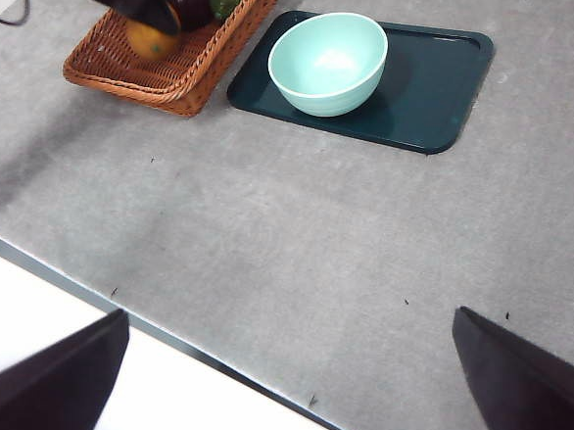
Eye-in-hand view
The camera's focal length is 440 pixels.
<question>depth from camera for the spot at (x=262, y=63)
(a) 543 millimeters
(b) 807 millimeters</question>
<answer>(a) 543 millimeters</answer>
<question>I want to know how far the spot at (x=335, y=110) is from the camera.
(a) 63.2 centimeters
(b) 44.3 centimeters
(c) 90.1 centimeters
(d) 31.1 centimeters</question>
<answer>(b) 44.3 centimeters</answer>
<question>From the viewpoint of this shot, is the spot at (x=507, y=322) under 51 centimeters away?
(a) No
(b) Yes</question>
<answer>(b) Yes</answer>
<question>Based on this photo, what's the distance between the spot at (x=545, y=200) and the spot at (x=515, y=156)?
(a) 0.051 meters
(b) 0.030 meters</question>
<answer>(a) 0.051 meters</answer>
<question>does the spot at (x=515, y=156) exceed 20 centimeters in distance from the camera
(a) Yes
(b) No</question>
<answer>(a) Yes</answer>
